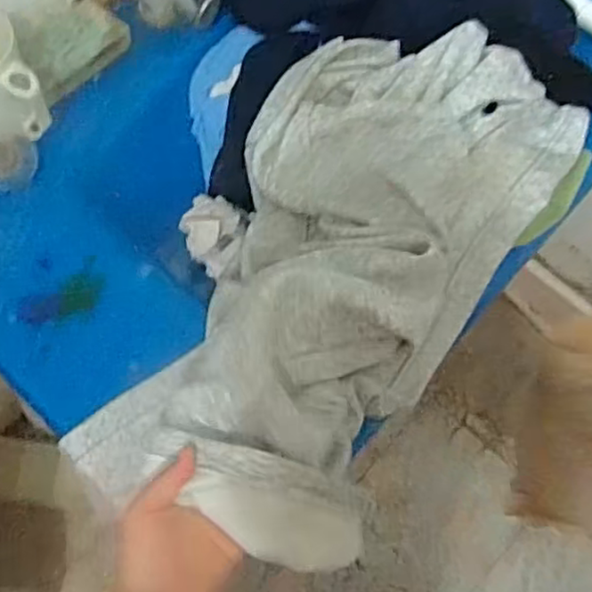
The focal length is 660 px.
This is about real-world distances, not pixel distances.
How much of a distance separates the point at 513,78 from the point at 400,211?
0.563 ft

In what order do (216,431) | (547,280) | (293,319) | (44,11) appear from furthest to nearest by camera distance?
(547,280) > (44,11) > (293,319) > (216,431)

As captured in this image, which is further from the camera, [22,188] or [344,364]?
[22,188]

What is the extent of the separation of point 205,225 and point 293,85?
0.171m

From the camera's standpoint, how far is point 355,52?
0.690 metres

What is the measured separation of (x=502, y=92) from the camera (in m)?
0.644

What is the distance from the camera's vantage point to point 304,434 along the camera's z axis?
480mm

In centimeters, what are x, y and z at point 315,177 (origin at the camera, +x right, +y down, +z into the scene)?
(1.8, -11.6, 65.8)

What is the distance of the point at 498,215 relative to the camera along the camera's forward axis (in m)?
0.625

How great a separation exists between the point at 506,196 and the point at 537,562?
0.907 metres

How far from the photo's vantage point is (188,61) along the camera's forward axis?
73.7 centimetres

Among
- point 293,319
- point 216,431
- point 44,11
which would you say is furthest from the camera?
point 44,11

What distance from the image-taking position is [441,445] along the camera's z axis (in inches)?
52.41

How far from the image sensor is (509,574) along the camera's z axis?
1.273m

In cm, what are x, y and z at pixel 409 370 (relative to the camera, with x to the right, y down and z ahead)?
(9.6, 6.5, 58.9)

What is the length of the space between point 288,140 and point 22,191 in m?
0.266

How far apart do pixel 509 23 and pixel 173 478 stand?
59.7cm

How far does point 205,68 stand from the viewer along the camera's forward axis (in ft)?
2.430

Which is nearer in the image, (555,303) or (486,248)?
(486,248)

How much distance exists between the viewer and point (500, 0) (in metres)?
0.737

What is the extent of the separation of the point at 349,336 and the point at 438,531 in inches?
34.28

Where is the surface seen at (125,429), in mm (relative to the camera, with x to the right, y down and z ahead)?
(-142, 111, 535)
